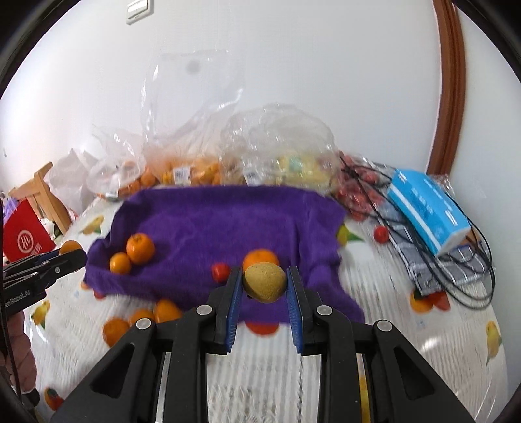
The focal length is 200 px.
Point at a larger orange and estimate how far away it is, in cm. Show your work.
Pixel: (257, 256)
Edge pixels: (243, 261), (276, 255)
Size in the image = sqrt((276 - 243)^2 + (261 - 255)^2) = 34 px
Physical size: about 3.8 cm
Depth = focal length * physical size / size in the image = 200 * 3.8 / 34 = 22.4 cm
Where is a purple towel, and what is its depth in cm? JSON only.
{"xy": [196, 228], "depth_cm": 30.8}
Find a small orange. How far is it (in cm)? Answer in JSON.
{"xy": [120, 265], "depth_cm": 21.7}
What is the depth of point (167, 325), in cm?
6.9
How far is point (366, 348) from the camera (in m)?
0.06
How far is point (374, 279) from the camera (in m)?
0.22
